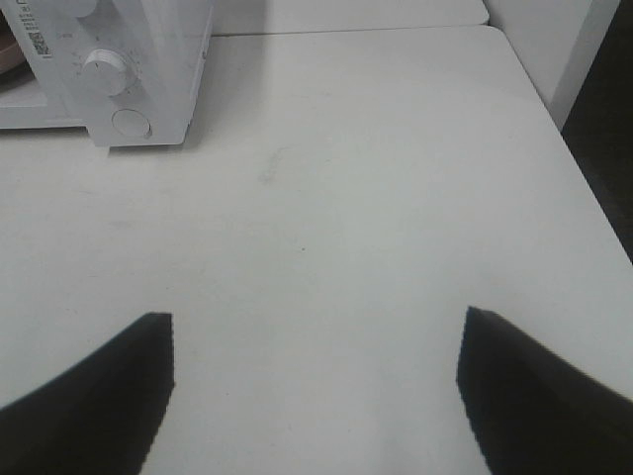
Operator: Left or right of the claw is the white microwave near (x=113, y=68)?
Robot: left
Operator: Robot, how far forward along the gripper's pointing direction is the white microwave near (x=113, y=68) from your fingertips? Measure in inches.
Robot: 13.9 inches
